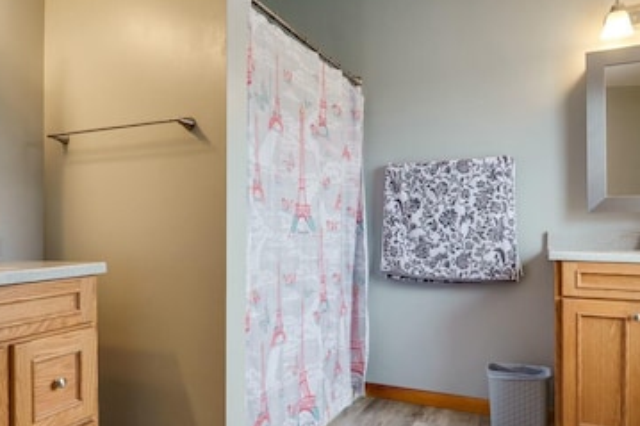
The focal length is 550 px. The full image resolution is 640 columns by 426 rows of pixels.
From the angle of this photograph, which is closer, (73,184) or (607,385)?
(73,184)

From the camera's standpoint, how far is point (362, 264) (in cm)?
319

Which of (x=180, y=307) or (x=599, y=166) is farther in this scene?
(x=599, y=166)

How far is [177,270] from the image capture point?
5.93ft

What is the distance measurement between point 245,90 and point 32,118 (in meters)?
0.86

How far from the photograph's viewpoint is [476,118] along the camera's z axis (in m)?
3.16

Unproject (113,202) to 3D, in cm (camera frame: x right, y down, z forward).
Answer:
(-75, -4, 191)

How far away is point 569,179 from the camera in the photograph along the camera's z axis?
9.89 feet

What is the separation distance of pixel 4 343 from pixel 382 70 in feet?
8.49

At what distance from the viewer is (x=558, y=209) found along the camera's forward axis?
3023mm

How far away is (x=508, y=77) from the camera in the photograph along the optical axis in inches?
123

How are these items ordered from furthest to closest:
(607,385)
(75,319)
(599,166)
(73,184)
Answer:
(599,166) → (607,385) → (73,184) → (75,319)

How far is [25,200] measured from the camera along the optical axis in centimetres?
198

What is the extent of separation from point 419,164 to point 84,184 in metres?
1.90

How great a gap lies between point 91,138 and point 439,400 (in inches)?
92.9

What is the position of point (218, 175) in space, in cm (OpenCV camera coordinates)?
(-33, -12, 175)

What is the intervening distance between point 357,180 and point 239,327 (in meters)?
1.53

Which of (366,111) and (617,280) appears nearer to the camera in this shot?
(617,280)

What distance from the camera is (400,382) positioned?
325 cm

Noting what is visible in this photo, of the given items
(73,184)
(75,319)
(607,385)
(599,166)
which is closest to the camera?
(75,319)

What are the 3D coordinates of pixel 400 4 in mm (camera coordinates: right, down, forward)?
(459, -1228, 3299)

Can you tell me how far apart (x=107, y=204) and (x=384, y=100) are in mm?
1911

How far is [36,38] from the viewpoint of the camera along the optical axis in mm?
2036
